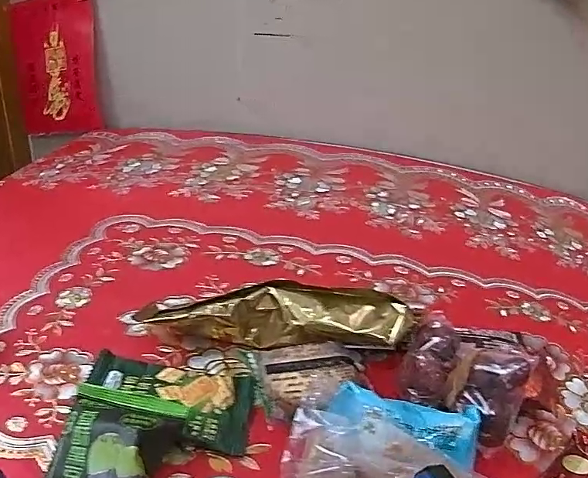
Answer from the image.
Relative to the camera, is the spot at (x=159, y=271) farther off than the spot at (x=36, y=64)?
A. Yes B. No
B. No
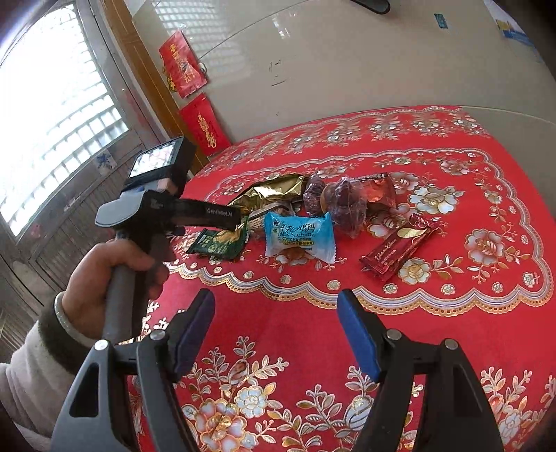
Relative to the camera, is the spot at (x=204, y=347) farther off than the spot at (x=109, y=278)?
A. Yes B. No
A. Yes
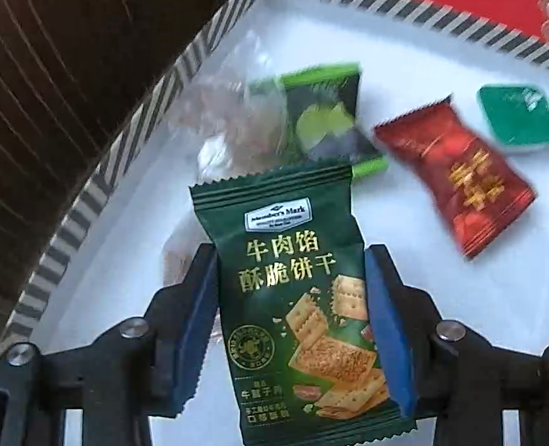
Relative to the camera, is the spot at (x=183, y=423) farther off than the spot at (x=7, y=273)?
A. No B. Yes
A. No
